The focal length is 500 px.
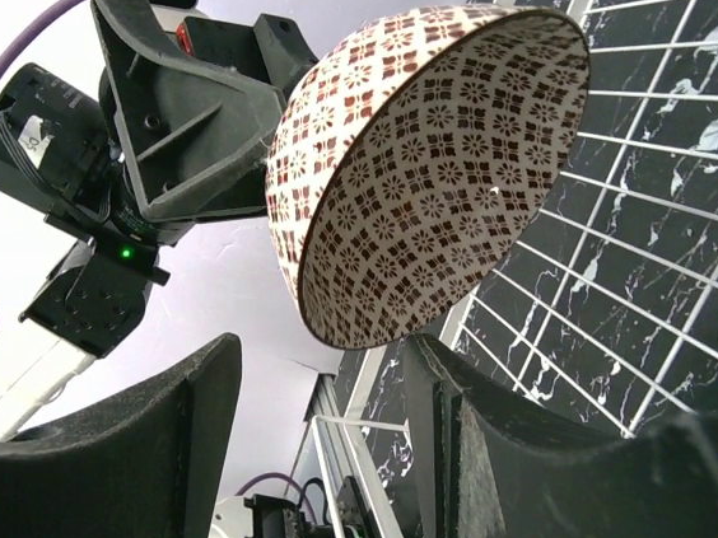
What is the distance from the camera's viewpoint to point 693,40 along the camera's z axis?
31.3 centimetres

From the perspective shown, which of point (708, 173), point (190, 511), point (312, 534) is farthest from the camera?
point (312, 534)

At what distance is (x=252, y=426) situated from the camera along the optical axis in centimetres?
84.1

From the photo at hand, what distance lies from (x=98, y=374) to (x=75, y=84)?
41.0 cm

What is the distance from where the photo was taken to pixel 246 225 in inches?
27.90

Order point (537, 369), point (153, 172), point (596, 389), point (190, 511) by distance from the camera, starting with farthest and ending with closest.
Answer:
point (537, 369)
point (596, 389)
point (153, 172)
point (190, 511)

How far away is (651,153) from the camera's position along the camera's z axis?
0.322 metres

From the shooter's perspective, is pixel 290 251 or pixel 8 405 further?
pixel 8 405

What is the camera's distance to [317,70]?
0.131 meters

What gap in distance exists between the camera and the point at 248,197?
23.2 centimetres

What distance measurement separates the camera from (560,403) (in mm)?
342

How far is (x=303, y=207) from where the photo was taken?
0.118 metres

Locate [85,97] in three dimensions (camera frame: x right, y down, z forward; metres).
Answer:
(-0.152, -0.096, 0.276)

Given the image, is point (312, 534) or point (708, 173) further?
point (312, 534)

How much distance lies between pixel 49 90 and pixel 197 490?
248 mm

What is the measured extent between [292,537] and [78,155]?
421mm

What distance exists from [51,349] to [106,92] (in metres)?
0.179

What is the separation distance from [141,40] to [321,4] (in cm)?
49.0

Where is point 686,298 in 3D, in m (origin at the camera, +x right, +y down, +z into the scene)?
(0.181, 0.016, 0.276)

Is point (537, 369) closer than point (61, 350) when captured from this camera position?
No

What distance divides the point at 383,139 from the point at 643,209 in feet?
0.692

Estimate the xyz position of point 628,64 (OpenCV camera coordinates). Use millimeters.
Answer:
(189, -144, 357)

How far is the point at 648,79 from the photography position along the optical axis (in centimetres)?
33.6
